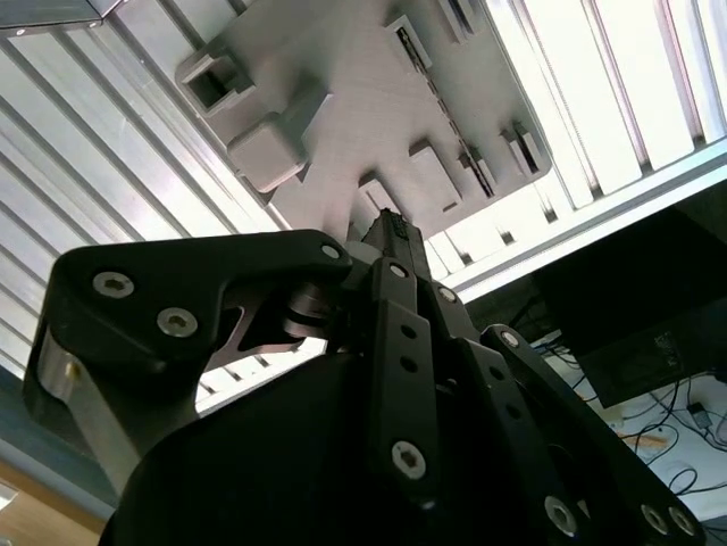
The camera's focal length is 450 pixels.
Depth reading at the spot at (410,357) in m? approx. 0.089 m
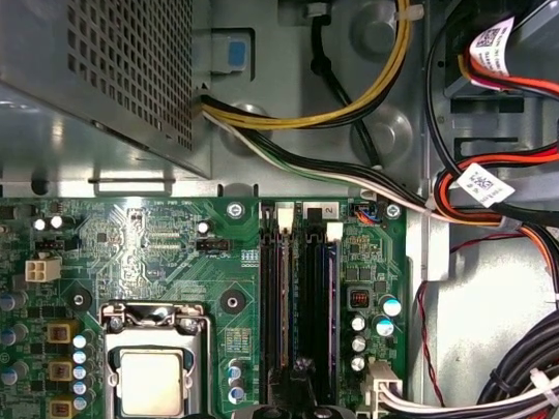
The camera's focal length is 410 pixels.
Depth reading at the spot at (315,91) in m? approx. 0.202 m
